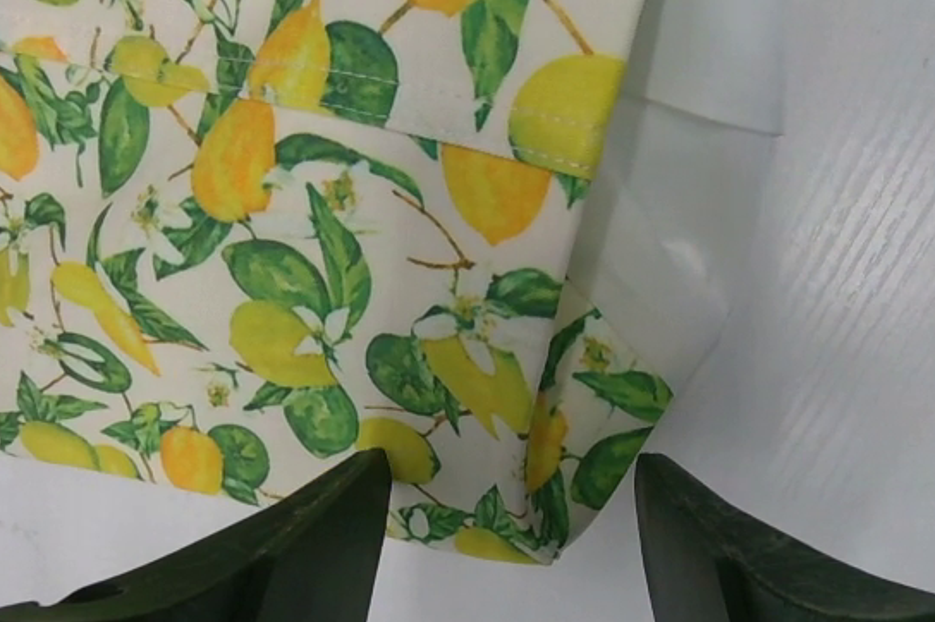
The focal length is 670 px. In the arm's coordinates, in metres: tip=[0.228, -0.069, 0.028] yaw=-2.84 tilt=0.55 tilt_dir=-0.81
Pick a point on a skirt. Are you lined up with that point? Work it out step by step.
Skirt: pixel (293, 280)
Where the gripper would land: (509, 464)
Gap right in the picture ~ -0.042 m
Gap up in the picture ~ 0.041 m
Picture right, in the arm's axes = (cos(yaw), sin(yaw)) = (cos(-2.84), sin(-2.84)) = (-0.955, -0.297)
Picture up, in the arm's axes = (-sin(yaw), cos(yaw)) = (0.297, -0.955)
Move = gap right * picture right + gap up * picture up = -0.042 * (-0.955, -0.297) + 0.041 * (0.297, -0.955) = (0.052, -0.027) m
Target = tip + move = (0.228, -0.069) + (0.052, -0.027) = (0.280, -0.096) m
Length of the move = sqrt(0.052**2 + (-0.027)**2) = 0.059 m
Lined up (within 0.02 m)? 0.059 >= 0.02, so no
